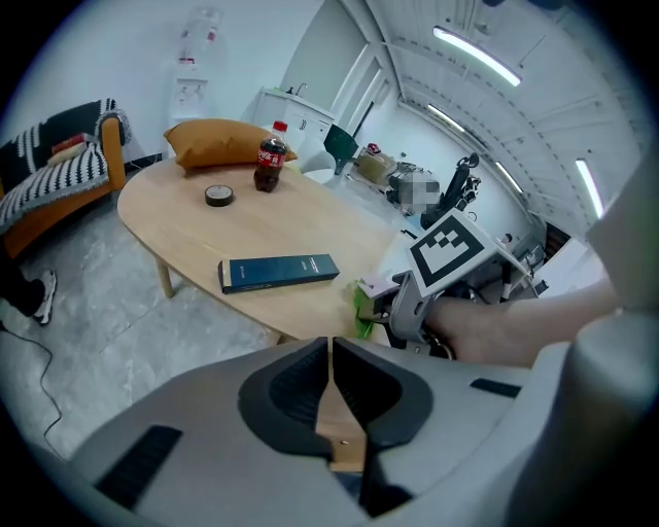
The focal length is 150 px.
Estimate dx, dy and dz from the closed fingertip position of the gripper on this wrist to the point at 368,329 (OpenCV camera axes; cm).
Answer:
(4.8, 4.3, 10.4)

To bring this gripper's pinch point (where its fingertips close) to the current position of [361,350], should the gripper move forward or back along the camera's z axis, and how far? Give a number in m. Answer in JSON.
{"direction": "back", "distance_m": 0.027}

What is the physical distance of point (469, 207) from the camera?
335.0cm

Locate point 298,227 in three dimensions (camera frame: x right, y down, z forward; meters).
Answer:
(-0.064, -0.073, 0.310)

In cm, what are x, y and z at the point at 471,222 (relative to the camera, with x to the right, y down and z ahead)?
(11.0, -3.2, 9.4)

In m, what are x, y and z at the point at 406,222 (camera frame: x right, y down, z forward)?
(1.228, -0.658, 2.305)

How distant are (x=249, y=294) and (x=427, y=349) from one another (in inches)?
7.97

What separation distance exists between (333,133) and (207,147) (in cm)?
249.2

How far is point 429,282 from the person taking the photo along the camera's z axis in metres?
0.11

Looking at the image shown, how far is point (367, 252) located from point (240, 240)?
0.881ft

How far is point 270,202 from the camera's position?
1.069 feet

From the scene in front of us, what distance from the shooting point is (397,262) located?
0.28 meters

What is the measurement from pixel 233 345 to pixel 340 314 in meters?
0.48

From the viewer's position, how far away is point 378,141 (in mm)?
3621

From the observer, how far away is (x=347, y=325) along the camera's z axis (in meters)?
0.22

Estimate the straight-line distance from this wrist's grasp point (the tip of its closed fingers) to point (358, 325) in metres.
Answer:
0.12

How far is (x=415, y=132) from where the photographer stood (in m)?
3.23

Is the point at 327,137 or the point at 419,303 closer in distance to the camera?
the point at 419,303

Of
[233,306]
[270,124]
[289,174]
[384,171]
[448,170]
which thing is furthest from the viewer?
[448,170]

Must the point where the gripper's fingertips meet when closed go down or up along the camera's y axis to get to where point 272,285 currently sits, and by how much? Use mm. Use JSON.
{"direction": "up", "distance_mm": 24}

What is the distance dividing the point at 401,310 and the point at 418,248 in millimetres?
59

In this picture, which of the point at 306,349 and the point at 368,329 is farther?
the point at 368,329

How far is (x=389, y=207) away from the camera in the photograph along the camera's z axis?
243.5 cm

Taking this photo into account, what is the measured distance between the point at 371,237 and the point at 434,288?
0.34 metres

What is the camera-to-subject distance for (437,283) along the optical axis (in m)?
0.10

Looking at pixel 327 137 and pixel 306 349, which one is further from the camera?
pixel 327 137

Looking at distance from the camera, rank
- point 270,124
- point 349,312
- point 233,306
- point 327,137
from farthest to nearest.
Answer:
point 327,137 → point 270,124 → point 349,312 → point 233,306
